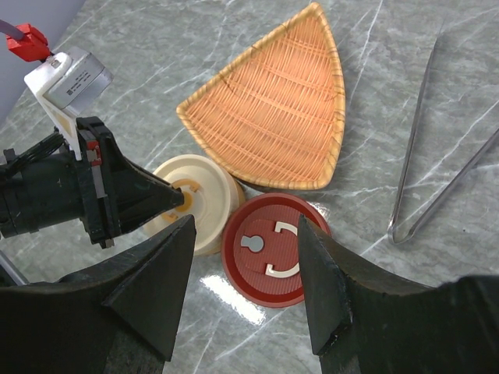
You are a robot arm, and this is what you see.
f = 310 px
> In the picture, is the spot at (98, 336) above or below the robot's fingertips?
below
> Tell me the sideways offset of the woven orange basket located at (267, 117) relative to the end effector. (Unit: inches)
right 0.8
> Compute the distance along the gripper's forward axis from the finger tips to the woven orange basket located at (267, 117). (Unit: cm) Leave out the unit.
25.5
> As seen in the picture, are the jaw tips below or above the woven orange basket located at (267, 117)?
below
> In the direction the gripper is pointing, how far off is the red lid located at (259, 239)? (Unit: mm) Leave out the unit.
79
